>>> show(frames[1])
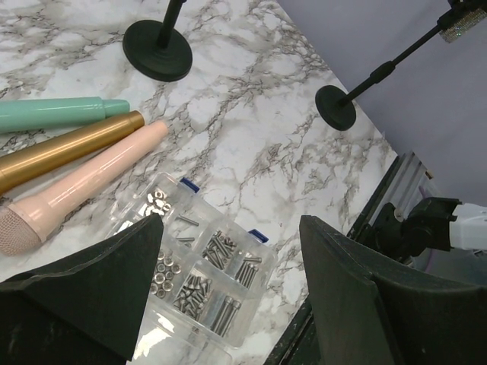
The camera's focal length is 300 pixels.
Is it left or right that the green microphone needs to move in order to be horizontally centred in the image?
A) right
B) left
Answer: A
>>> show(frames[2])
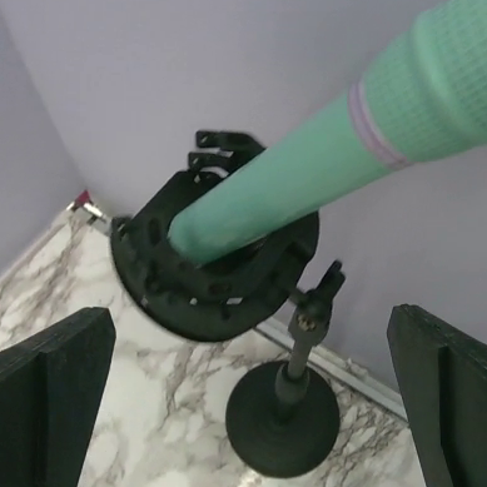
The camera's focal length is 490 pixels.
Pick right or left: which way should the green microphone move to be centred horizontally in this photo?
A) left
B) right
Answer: A
